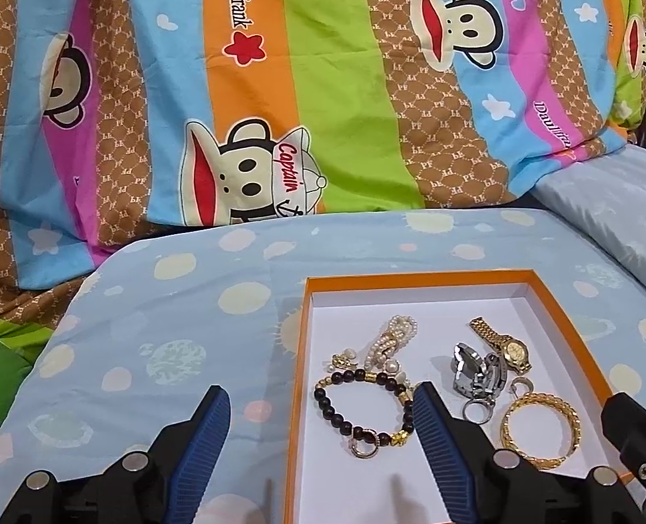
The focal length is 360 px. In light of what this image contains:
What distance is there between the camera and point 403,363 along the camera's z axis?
25.4cm

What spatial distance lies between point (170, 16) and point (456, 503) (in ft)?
2.122

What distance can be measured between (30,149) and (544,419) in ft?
2.347

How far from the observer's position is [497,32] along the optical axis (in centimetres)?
53.6

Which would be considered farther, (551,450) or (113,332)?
(113,332)

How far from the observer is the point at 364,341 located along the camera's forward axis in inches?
10.92

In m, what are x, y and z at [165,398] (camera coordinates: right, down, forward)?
(-0.117, 0.099, 0.236)

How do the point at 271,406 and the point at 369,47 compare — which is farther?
the point at 369,47

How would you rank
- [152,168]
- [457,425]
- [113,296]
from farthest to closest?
1. [152,168]
2. [113,296]
3. [457,425]

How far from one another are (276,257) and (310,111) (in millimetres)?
256

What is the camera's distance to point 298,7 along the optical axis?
1.638 ft

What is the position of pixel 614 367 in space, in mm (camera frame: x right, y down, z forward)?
(244, 80, 219)

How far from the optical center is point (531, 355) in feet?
0.805

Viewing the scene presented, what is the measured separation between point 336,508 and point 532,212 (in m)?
0.482

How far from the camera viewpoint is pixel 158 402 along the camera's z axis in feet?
0.761

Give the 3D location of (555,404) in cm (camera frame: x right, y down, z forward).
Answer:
(16.3, 9.5, 20.0)

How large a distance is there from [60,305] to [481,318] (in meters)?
0.590

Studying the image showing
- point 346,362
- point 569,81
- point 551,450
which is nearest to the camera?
point 551,450

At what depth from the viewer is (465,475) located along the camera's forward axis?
0.068 metres

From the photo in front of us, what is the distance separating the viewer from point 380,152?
52.4 cm

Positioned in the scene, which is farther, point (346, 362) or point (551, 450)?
point (346, 362)

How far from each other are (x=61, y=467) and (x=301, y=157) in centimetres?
48.2

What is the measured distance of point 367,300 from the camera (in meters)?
0.311
